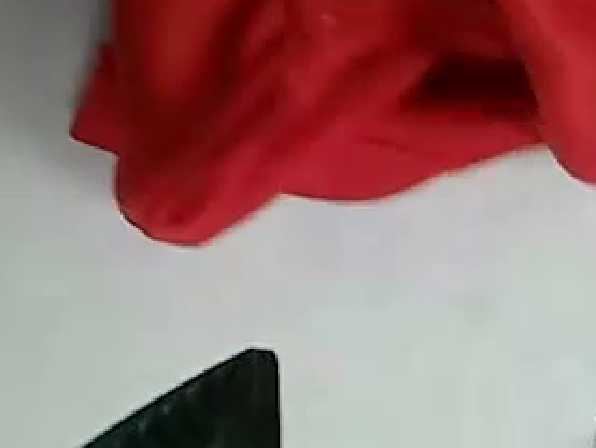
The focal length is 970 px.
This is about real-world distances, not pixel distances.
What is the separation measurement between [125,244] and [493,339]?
8.6 cm

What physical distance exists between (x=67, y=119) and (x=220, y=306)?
0.164 ft

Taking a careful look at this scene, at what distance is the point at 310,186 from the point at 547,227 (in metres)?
0.06

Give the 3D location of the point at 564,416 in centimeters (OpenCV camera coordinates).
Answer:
(6.3, 4.6, 22.7)

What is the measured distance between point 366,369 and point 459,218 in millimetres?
40

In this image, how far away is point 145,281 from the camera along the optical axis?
20.5cm

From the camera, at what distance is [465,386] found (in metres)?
0.22

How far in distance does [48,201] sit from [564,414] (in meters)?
0.13

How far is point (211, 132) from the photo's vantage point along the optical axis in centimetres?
18.2

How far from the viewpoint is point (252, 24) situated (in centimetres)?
18.0

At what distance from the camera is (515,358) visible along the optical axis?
0.22m

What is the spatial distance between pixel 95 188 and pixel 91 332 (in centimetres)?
3.0

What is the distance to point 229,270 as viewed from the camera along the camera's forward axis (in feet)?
0.68

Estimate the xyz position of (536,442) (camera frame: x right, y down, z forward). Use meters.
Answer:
(0.056, 0.051, 0.226)

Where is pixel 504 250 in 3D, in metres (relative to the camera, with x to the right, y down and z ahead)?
(0.047, 0.006, 0.219)

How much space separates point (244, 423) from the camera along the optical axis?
12.1cm

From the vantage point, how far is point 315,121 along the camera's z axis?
0.19 meters

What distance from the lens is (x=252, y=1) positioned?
180mm
